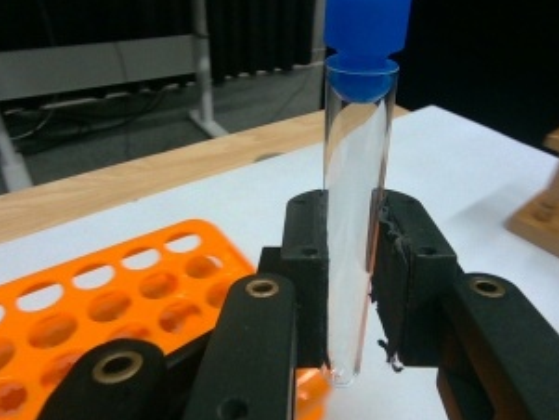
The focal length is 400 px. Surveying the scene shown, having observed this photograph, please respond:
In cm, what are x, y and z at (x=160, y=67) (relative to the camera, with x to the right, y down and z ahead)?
(-47.1, -56.7, 165.4)

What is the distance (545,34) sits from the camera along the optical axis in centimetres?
82.2

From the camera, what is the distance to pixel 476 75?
1.002 metres

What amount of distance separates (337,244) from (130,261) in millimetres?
224

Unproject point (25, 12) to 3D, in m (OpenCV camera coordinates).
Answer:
(-0.926, -0.724, 1.550)

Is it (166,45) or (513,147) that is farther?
(166,45)

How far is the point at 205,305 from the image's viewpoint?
0.185 metres

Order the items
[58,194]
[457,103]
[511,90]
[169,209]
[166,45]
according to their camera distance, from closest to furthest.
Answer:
[169,209]
[58,194]
[511,90]
[457,103]
[166,45]

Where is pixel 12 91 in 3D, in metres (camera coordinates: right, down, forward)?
(-0.882, -0.391, 1.406)

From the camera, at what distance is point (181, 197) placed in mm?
335

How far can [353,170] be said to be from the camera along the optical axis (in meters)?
0.073

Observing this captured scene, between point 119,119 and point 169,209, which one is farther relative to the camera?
point 119,119

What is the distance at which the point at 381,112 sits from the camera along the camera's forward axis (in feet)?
0.221

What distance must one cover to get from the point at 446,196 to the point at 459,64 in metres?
0.848

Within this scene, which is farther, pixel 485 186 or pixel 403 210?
pixel 485 186

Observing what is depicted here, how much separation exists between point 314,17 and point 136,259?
2501mm

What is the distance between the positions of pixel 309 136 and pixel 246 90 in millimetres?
1874

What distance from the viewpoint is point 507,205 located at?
344 mm

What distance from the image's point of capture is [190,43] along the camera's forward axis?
165.3 cm

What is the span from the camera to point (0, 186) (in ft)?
4.695

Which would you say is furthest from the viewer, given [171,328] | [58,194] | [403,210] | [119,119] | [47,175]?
[119,119]

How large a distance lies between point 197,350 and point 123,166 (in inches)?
14.52

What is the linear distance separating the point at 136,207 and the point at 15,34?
5.394ft
